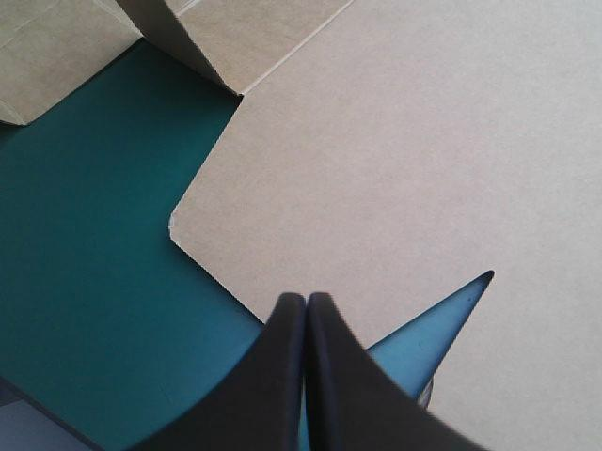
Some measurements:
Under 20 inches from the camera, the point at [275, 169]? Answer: Yes
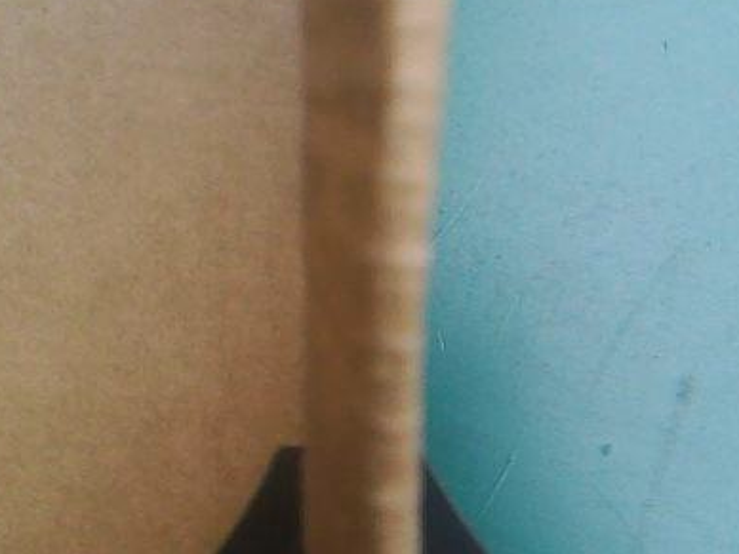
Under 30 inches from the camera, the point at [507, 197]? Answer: Yes
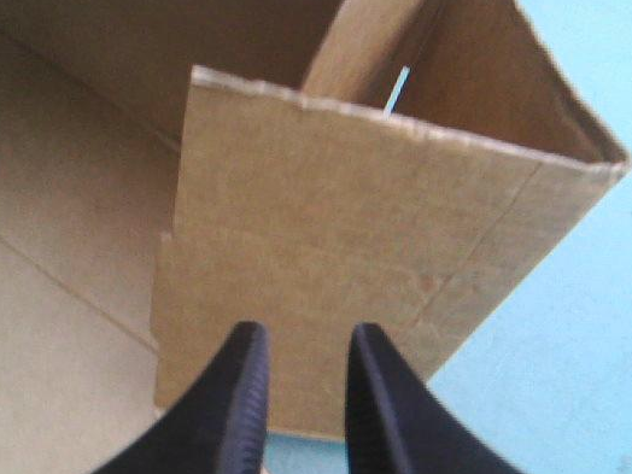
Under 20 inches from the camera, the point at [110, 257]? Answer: Yes
